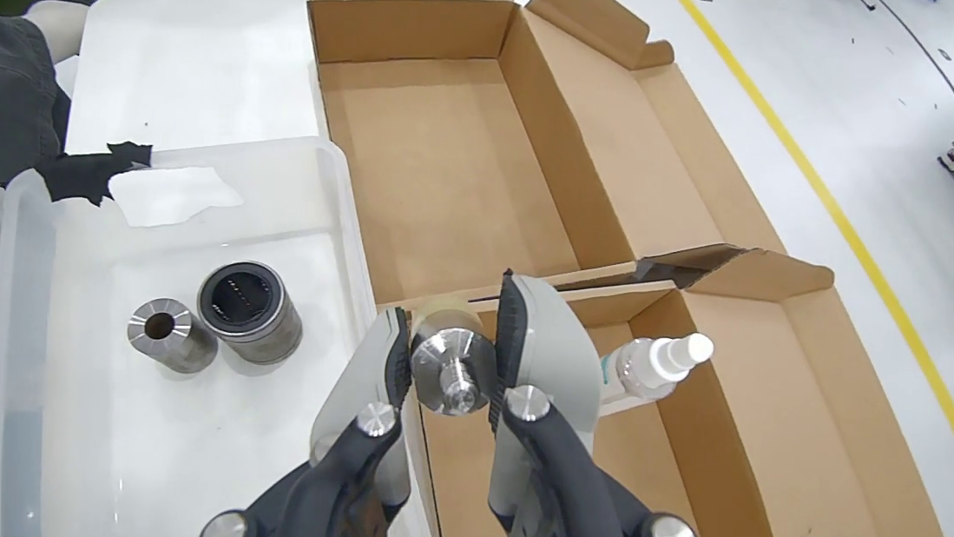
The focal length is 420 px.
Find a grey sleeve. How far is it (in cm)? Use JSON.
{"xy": [171, 338], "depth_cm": 25.5}
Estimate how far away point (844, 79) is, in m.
1.89
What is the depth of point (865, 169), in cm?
162.6
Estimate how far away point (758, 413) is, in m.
0.31
